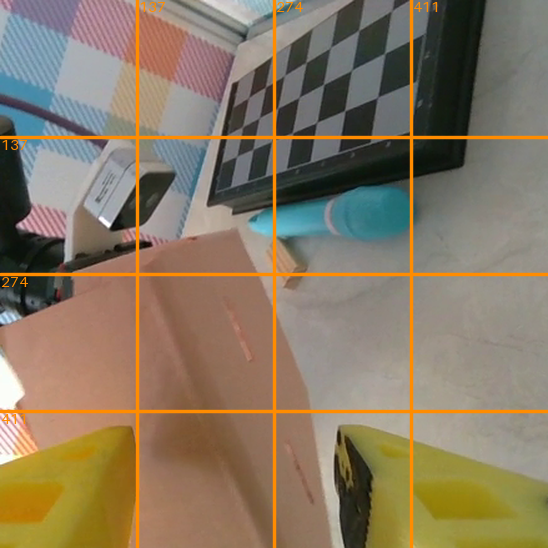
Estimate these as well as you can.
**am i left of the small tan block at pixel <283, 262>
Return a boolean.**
True

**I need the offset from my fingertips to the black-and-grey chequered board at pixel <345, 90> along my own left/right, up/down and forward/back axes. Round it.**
11 cm to the right, 2 cm up, 40 cm forward

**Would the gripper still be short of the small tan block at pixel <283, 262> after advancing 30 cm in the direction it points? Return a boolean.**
True

